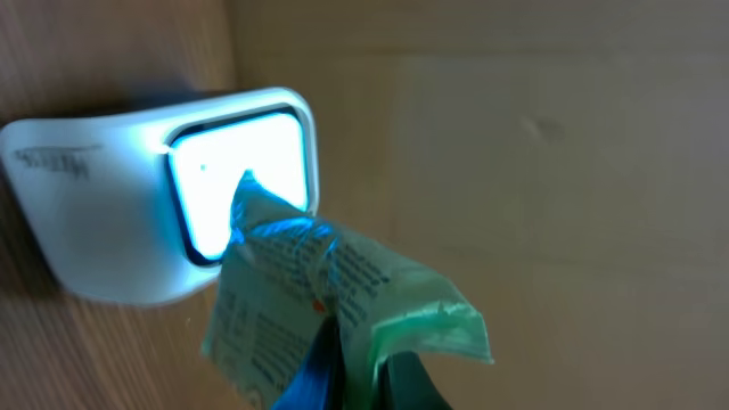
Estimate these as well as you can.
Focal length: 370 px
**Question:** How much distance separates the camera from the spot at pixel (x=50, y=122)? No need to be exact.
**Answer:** 14 cm.

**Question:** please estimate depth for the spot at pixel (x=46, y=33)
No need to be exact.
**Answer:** 15 cm.

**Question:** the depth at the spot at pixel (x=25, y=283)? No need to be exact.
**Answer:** 16 cm.

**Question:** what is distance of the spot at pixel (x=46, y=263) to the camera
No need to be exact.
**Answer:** 16 cm.

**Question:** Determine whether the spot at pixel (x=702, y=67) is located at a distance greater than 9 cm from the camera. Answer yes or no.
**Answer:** Yes.

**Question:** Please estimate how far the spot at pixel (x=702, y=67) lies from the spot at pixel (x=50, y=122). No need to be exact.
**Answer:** 32 cm.

